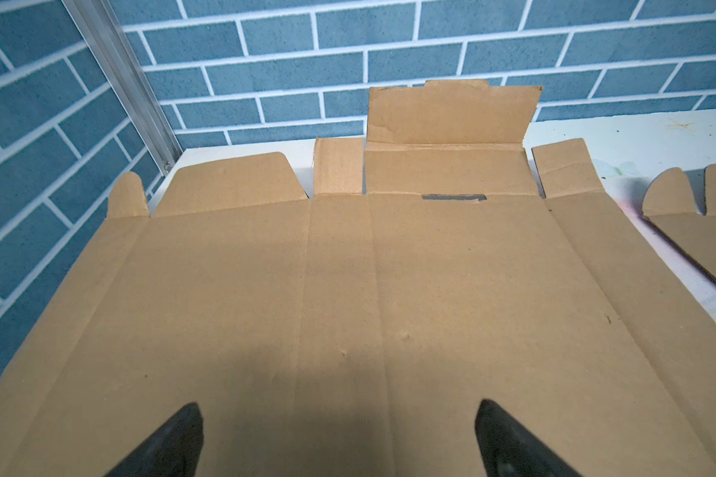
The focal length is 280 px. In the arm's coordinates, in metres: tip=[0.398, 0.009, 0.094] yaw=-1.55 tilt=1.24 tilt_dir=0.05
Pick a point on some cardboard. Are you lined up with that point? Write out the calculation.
Cardboard: pixel (337, 316)
Where the gripper would land, going straight down: (343, 461)
Error right in the picture: about -0.001 m
Error up in the picture: about 0.073 m
Picture right, in the arm's axes = (cos(yaw), sin(yaw)) = (cos(-1.55), sin(-1.55)) = (0.021, -1.000)
Picture up, in the arm's axes = (-sin(yaw), cos(yaw)) = (1.000, 0.021)
Move = error right * picture right + error up * picture up = -0.001 * (0.021, -1.000) + 0.073 * (1.000, 0.021) = (0.073, 0.003) m
Target = tip + move = (0.398, 0.009) + (0.073, 0.003) = (0.471, 0.012) m
Distance to move = sqrt(0.073^2 + 0.003^2) = 0.073 m
Lined up (within 0.02 m)? 0.073 >= 0.02, so no
